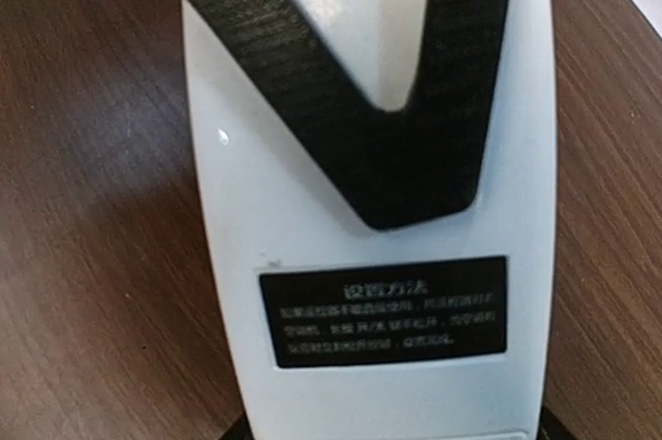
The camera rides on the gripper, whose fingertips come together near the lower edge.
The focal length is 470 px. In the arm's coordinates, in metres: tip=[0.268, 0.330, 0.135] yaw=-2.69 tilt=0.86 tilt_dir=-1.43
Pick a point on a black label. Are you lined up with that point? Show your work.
Black label: at (389, 314)
Spot straight below the gripper: (396, 435)
Gap right in the image ≈ -0.013 m
Gap up in the image ≈ 0.023 m
Image right, in the arm's axes = (cos(yaw), sin(yaw)) = (cos(-2.69), sin(-2.69)) = (-0.900, -0.436)
Image up, in the arm's axes = (-sin(yaw), cos(yaw)) = (0.436, -0.900)
Move = gap right · image right + gap up · image up = -0.013 · (-0.900, -0.436) + 0.023 · (0.436, -0.900) = (0.022, -0.015) m
New position = tip + move = (0.268, 0.330) + (0.022, -0.015) = (0.290, 0.315) m
Length of the move = √(0.022² + (-0.015)²) = 0.027 m
Lined up (within 0.02 m)? 0.027 ≥ 0.02, so no
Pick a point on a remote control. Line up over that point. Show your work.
Remote control: at (389, 402)
Spot straight below the gripper: (396, 435)
Gap right in the image ≈ -0.010 m
Gap up in the image ≈ 0.009 m
Image right, in the arm's axes = (cos(yaw), sin(yaw)) = (cos(-2.69), sin(-2.69)) = (-0.900, -0.436)
Image up, in the arm's axes = (-sin(yaw), cos(yaw)) = (0.436, -0.900)
Move = gap right · image right + gap up · image up = -0.010 · (-0.900, -0.436) + 0.009 · (0.436, -0.900) = (0.013, -0.004) m
New position = tip + move = (0.268, 0.330) + (0.013, -0.004) = (0.281, 0.326) m
Length of the move = √(0.013² + (-0.004)²) = 0.014 m
Already lined up (within 0.02 m)? 0.014 < 0.02, so yes
